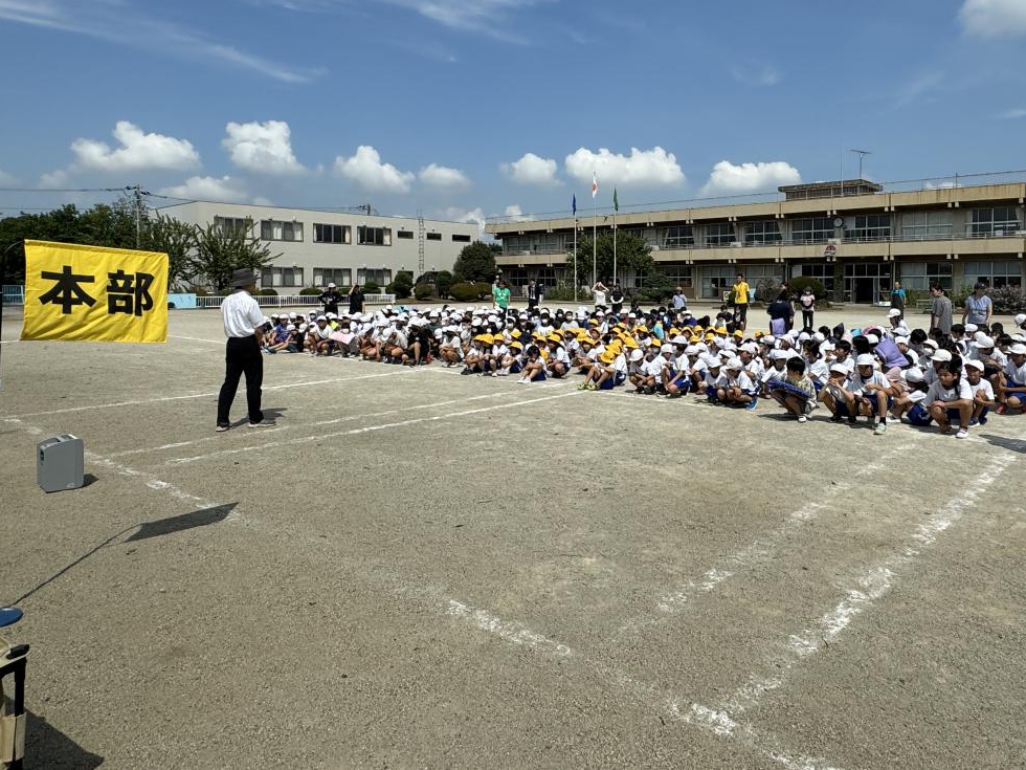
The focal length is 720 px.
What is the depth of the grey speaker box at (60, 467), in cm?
431.6
